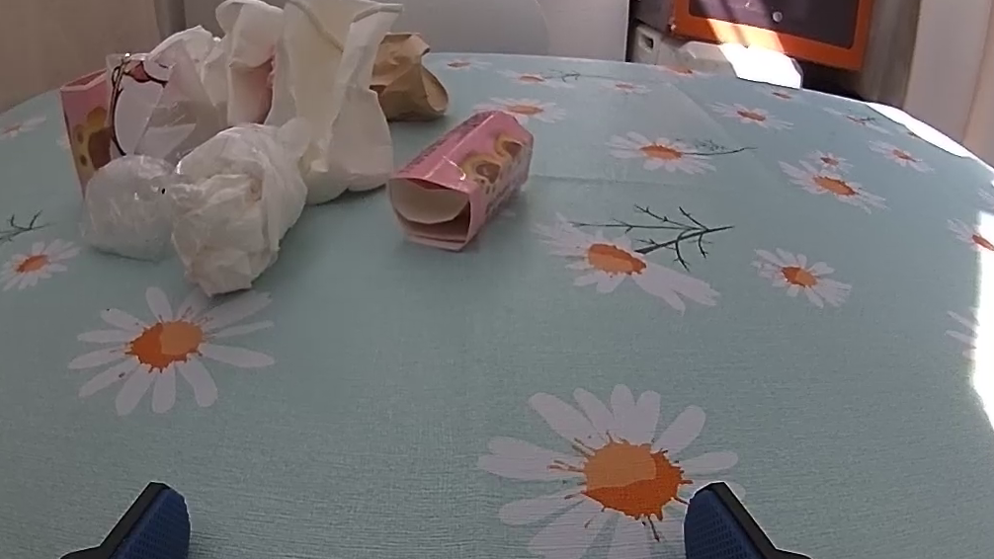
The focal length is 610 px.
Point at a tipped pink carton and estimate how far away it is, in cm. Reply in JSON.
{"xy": [463, 179], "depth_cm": 20.1}
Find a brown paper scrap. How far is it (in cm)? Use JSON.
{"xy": [410, 77], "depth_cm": 31.2}
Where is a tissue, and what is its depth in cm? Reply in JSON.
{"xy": [230, 217], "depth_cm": 17.3}
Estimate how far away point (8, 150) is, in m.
0.37
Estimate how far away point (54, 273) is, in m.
0.21
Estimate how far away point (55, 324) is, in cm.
18.0
